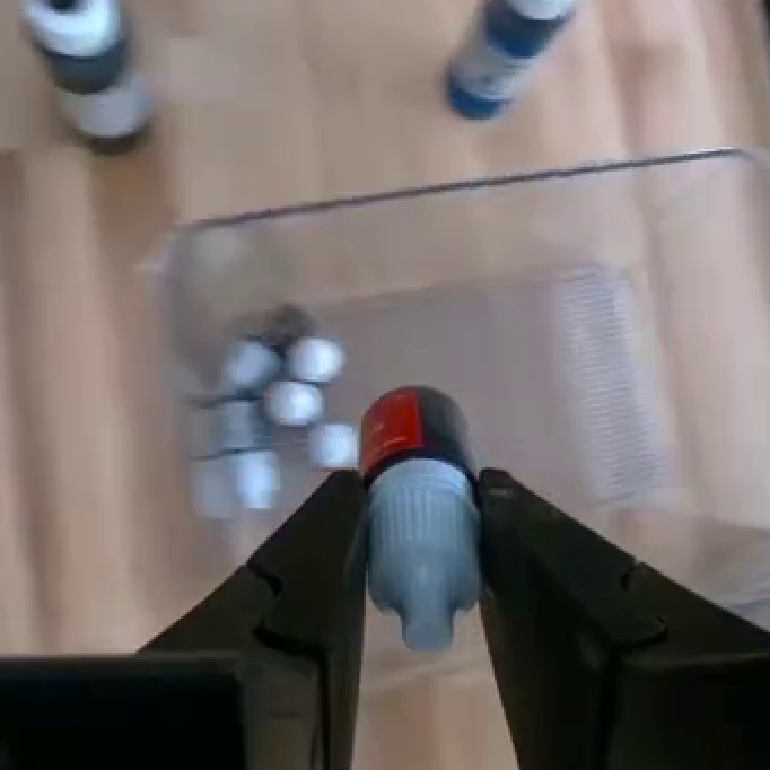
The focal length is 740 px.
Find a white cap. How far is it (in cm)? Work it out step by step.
Position in the image: (75, 32)
Opposite edges: (24, 14), (119, 9)
Span in the image = sqrt((119 - 24)^2 + (14 - 9)^2) = 95 px
Real span ≈ 3.0 cm
Depth = focal length * real span / span in the image = 740 * 3.0 / 95 = 23.4 cm
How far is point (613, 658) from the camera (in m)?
0.06
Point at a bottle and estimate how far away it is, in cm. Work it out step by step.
Position in the image: (502, 32)
Opposite edges: (479, 11), (542, 51)
Span in the image = sqrt((542 - 479)^2 + (51 - 11)^2) = 75 px
Real span ≈ 3.1 cm
Depth = focal length * real span / span in the image = 740 * 3.1 / 75 = 30.6 cm
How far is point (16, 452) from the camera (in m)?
0.31
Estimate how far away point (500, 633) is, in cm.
8.9
